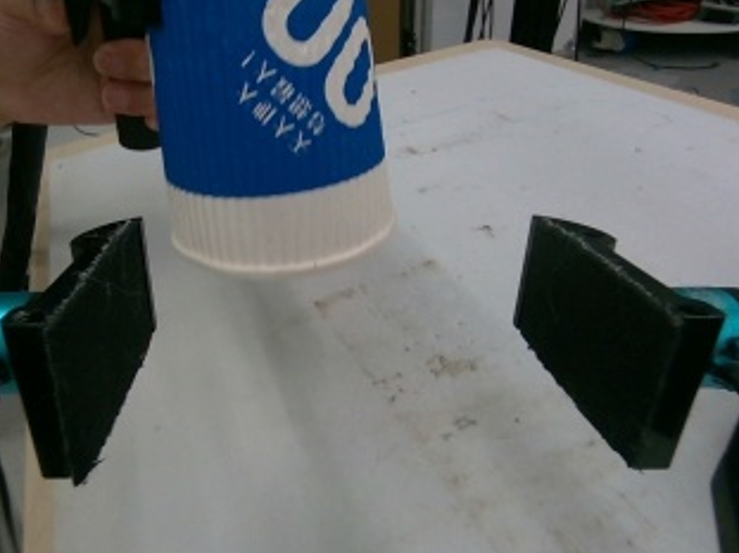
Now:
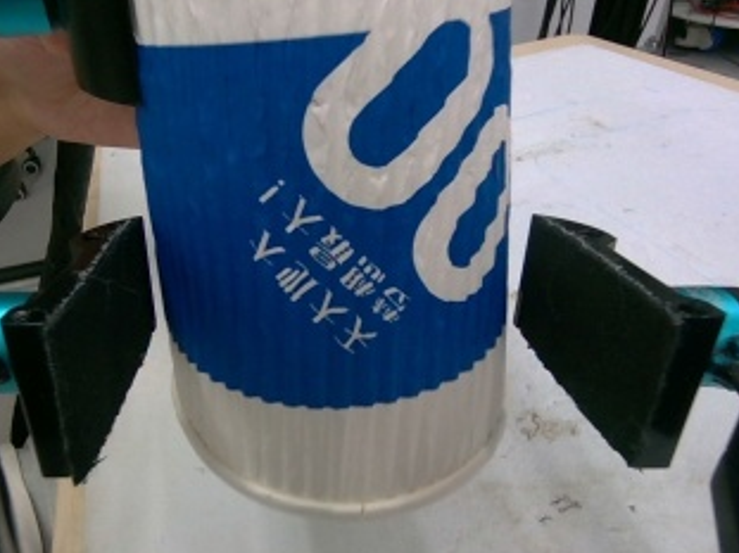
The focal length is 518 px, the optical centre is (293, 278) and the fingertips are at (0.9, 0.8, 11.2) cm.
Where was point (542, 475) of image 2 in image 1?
[447, 403]
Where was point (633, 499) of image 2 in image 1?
[517, 413]
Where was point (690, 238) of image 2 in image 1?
[573, 208]
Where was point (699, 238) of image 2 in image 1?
[580, 207]
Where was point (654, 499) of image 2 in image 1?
[533, 412]
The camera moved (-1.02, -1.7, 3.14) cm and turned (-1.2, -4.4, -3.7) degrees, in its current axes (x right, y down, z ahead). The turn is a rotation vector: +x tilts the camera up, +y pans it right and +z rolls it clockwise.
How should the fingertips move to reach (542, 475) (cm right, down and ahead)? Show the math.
In image 1: (447, 403)
Lens distortion: small
Corrected for the turn = (447, 403) rotated by (1.2, 4.4, 3.7) degrees = (482, 406)
Disparity in y = 406 - 475 = -69 px
Pixels from centre = 406 - 278 = 128 px
Depth = (focal length * move down - pixels from centre * move ahead) / disparity = (518 * (-1.7) - 128 * 3.14) / (-69) = (-880.6 - 401.92) / (-69) = -1282.52 / (-69) = 18.6 cm
Right of the camera: about 9.1 cm
Down from the camera: about 7.2 cm
From the fingertips = (right, down, depth) - fingertips = (9.1, 7.2, 18.6) - (0.9, 0.8, 11.2) = (8.2, 6.4, 7.4) cm
Between the fingers? no
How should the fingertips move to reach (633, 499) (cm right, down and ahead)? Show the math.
In image 1: (517, 413)
Lens distortion: small
Corrected for the turn = (517, 413) rotated by (1.2, 4.4, 3.7) degrees = (555, 422)
Disparity in x = 555 - 633 = -78 px
Pixels from centre = 555 - 293 = 262 px
Depth = (focal length * move right - pixels from centre * move ahead) / disparity = (518 * (-1.02) - 262 * 3.14) / (-78) = (-528.36 - 822.68) / (-78) = -1351.04 / (-78) = 17.3 cm
Right of the camera: about 11.5 cm
Down from the camera: about 7.5 cm
From the fingertips = (right, down, depth) - fingertips = (11.5, 7.5, 17.3) - (0.9, 0.8, 11.2) = (10.6, 6.7, 6.1) cm
Between the fingers? no
